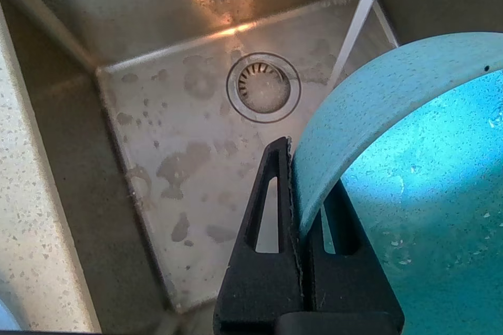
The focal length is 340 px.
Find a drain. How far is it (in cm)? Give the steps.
Position in the image: (263, 79)
Opposite edges: (227, 87), (300, 87)
Size in the image = 300 - 227 = 73 px
True size: about 11.5 cm
Depth = focal length * true size / size in the image = 340 * 11.5 / 73 = 53.6 cm
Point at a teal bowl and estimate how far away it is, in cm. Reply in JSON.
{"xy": [449, 134], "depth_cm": 13.7}
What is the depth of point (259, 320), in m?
0.070
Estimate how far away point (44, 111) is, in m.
0.307
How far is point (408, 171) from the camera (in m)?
0.146
